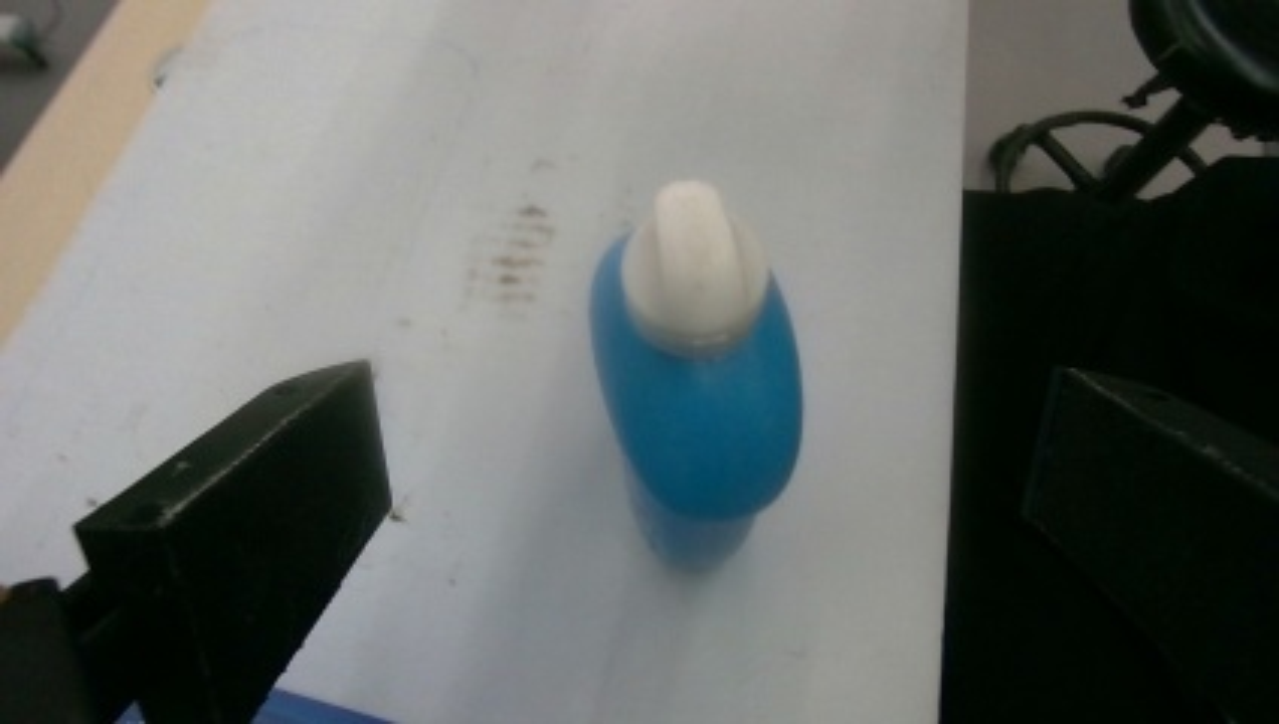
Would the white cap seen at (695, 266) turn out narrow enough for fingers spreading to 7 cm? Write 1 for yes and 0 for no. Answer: 1
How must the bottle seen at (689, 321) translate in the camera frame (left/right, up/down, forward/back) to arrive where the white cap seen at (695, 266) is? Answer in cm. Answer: 0.1 cm right, then 1.1 cm up, then 0.4 cm back
